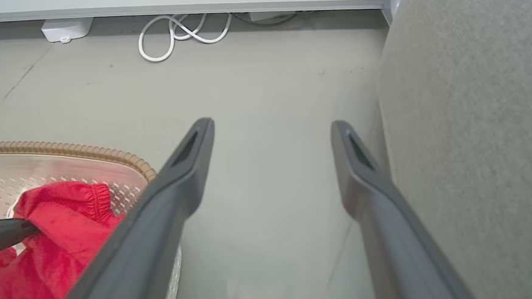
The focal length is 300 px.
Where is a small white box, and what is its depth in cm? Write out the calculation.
Location: (66, 27)
Edges: (42, 32), (89, 29)
Span in pixels = √((89 − 42)² + (32 − 29)²) = 47 px
Physical span ≈ 9.9 cm
Distance = focal length × physical span ÷ span in pixels = 300 × 9.9 ÷ 47 = 63.2 cm
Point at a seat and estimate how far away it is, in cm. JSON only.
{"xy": [525, 110], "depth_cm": 13.0}
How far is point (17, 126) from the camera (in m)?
0.508
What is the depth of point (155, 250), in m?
0.065
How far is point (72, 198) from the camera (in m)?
0.279
